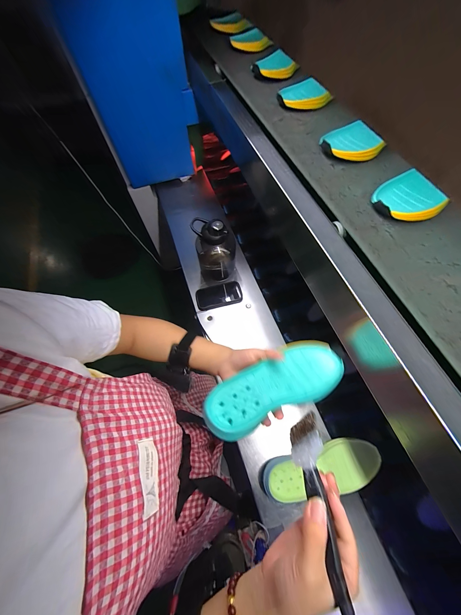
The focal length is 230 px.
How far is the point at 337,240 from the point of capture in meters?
0.353

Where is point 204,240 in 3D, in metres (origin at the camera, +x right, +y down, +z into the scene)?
(-0.077, -0.204, 0.687)

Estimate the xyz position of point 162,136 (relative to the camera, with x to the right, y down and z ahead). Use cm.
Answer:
(-31.7, -79.7, 105.8)

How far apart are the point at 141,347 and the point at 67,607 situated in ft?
0.924

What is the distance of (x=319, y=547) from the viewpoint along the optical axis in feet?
0.651

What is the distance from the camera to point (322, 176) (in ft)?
1.414

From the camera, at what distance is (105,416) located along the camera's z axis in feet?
0.741

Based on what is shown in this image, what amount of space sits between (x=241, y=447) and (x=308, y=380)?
1.185ft

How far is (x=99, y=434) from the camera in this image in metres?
0.213

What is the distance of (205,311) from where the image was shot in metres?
0.784

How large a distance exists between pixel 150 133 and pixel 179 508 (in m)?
1.339

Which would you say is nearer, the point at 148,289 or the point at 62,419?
the point at 62,419

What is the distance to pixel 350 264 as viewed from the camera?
33.4cm

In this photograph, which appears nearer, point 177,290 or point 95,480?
point 95,480

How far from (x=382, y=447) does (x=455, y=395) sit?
50.8 centimetres

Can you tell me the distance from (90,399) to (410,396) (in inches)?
28.63

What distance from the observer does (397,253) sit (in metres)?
0.347

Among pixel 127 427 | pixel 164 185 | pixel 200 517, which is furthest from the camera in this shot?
pixel 164 185

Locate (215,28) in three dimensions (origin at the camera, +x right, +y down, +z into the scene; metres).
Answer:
(-0.048, -0.895, 0.731)

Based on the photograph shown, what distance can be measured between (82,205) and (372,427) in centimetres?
181.7

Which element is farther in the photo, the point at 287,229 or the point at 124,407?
the point at 287,229

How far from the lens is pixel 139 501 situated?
0.216m

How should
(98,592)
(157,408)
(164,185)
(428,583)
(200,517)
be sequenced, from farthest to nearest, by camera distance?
(164,185)
(428,583)
(200,517)
(157,408)
(98,592)
